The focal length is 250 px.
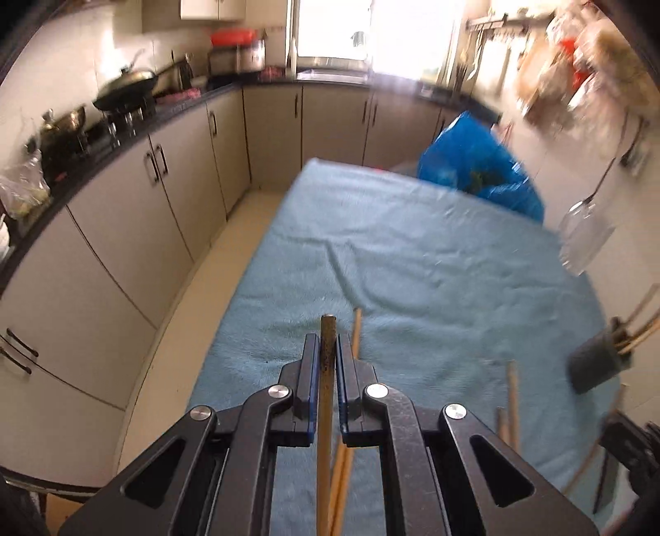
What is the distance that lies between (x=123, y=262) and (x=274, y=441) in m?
0.906

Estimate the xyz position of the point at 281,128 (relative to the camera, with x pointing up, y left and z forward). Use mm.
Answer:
(855, 266, 1277)

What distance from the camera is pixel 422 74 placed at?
1.275m

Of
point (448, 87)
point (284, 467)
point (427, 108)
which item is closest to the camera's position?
point (284, 467)

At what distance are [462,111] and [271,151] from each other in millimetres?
1142

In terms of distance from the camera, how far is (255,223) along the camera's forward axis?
1.451 meters

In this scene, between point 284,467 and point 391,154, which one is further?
point 391,154

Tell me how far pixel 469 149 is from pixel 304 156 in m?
1.042

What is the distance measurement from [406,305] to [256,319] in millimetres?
169

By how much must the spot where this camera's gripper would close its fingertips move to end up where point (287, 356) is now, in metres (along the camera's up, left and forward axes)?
(-0.043, 0.039, 0.105)

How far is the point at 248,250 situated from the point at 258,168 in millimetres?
609

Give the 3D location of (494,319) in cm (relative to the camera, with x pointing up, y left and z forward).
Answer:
(-5.7, -22.0, 27.9)

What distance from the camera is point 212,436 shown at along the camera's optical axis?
0.200 feet

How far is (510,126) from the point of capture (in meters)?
0.839

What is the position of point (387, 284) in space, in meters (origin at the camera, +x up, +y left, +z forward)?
(-0.010, -0.072, 0.302)

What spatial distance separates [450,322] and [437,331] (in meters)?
0.024

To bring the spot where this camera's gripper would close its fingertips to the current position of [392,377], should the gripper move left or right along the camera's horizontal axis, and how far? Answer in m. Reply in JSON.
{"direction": "right", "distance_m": 0.064}

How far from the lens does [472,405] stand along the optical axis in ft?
0.684

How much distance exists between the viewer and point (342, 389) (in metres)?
0.082

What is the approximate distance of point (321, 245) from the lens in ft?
1.093

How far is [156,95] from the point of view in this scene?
93.1cm

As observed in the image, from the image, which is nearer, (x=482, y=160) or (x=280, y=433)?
(x=280, y=433)

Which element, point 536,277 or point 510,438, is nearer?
point 510,438

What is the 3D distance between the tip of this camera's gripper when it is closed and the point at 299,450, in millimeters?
127

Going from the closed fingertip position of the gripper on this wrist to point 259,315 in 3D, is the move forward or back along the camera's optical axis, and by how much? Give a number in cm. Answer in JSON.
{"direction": "forward", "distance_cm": 13.0}

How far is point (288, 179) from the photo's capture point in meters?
1.557

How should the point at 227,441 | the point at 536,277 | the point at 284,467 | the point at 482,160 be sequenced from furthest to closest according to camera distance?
1. the point at 482,160
2. the point at 536,277
3. the point at 284,467
4. the point at 227,441
